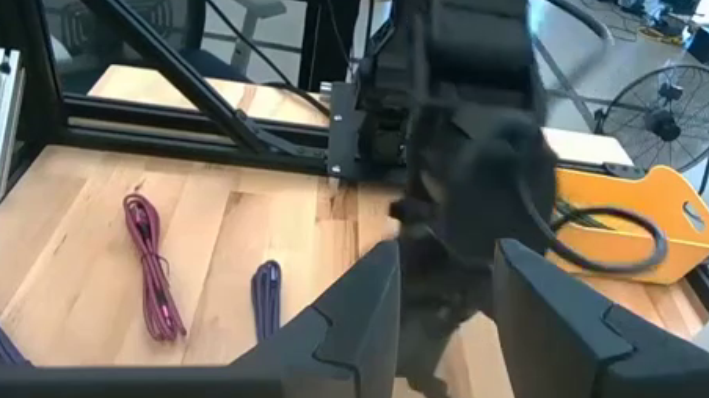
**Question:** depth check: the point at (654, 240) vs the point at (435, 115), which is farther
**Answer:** the point at (654, 240)

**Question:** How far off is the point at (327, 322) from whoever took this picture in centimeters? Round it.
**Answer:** 7 centimetres

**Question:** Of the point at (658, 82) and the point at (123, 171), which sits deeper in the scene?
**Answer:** the point at (658, 82)

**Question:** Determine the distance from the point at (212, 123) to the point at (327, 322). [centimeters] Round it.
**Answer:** 57 centimetres

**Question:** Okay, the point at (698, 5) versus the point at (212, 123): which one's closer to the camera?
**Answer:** the point at (212, 123)

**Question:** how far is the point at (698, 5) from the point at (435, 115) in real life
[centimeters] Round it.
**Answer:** 490 centimetres

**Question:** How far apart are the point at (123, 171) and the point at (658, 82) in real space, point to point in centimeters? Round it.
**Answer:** 227 centimetres

